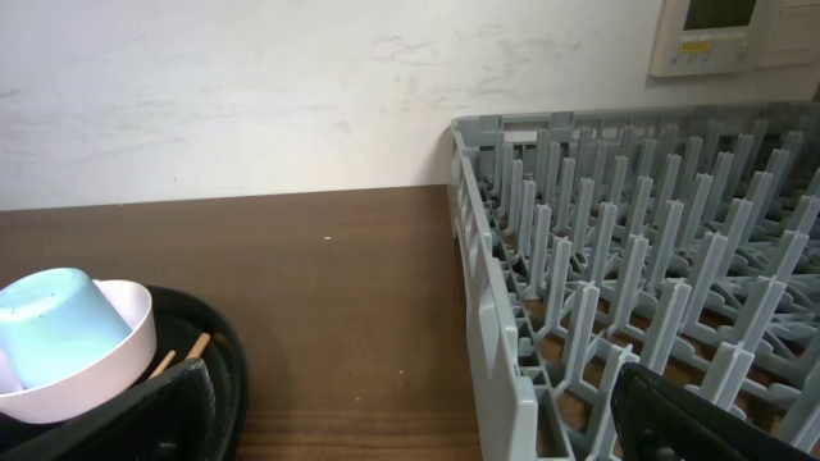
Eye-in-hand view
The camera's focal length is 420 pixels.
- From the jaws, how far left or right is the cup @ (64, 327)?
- Left: 23.7 centimeters
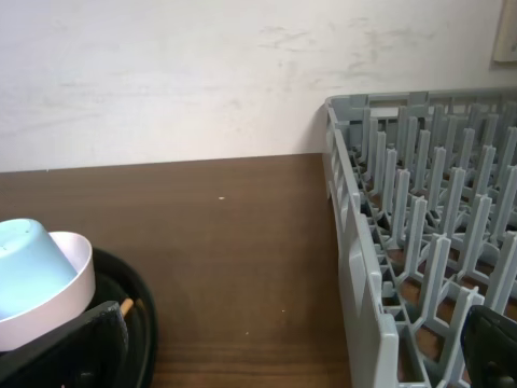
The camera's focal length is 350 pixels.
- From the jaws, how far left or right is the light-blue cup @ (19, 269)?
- Left: 21.5 centimeters
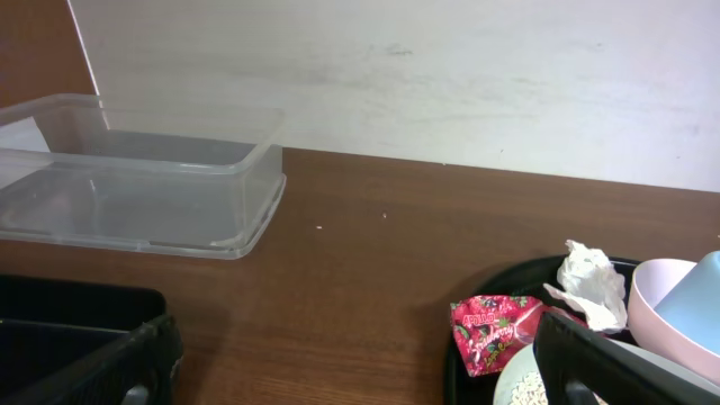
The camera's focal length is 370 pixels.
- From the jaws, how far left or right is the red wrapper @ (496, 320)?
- Right: 11.2 centimeters
